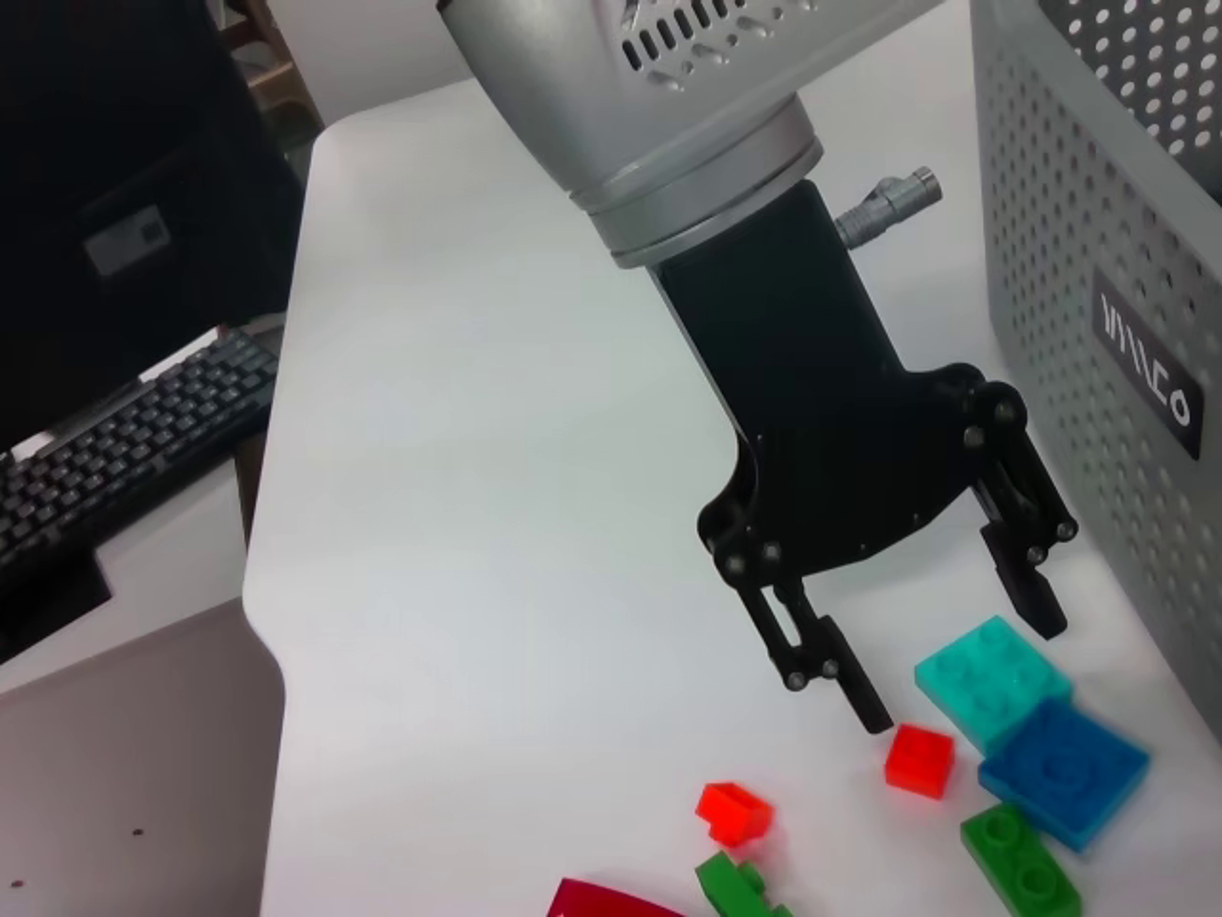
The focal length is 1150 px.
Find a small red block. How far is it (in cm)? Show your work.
Position in the image: (917, 757)
Edge pixels: (911, 791), (929, 731)
Span in pixels = √((929 − 911)² + (791 − 731)²) = 63 px
True span ≈ 1.8 cm
Depth = focal length × true span / span in pixels = 1150 × 1.8 / 63 = 32.9 cm
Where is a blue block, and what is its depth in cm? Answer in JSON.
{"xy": [1062, 768], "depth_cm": 30.8}
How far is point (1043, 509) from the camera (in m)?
0.297
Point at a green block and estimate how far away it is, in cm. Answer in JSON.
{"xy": [1016, 853], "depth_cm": 29.7}
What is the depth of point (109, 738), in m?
0.782
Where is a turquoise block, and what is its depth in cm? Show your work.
Position in the image: (990, 684)
Edge pixels: (945, 715), (1038, 651)
Span in pixels = √((1038 − 945)² + (715 − 651)²) = 113 px
True span ≈ 3.2 cm
Depth = focal length × true span / span in pixels = 1150 × 3.2 / 113 = 32.6 cm
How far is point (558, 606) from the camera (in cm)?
40.9
